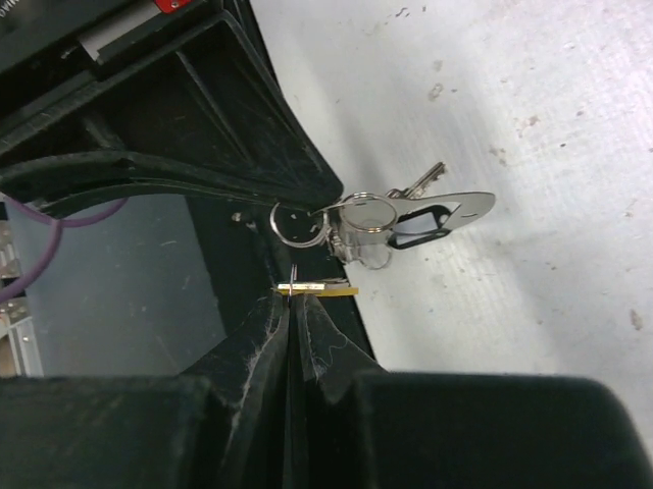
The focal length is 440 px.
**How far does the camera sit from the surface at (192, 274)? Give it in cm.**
41.9 cm.

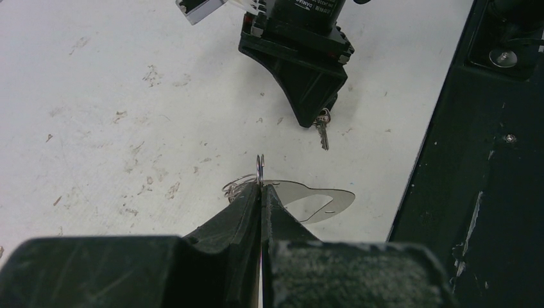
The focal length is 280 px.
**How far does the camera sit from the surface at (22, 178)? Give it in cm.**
33.7 cm.

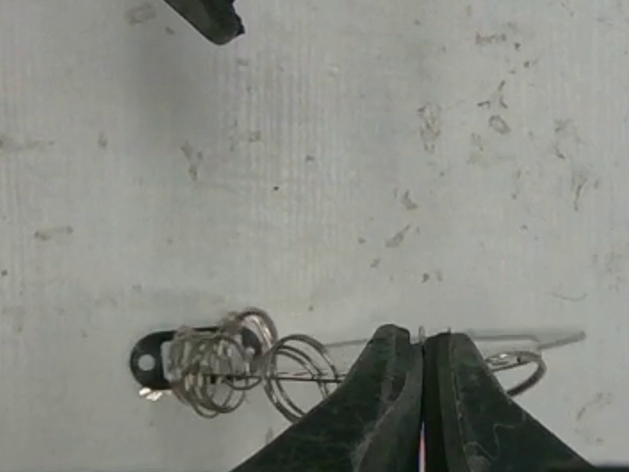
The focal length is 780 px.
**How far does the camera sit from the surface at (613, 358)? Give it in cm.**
34.0 cm.

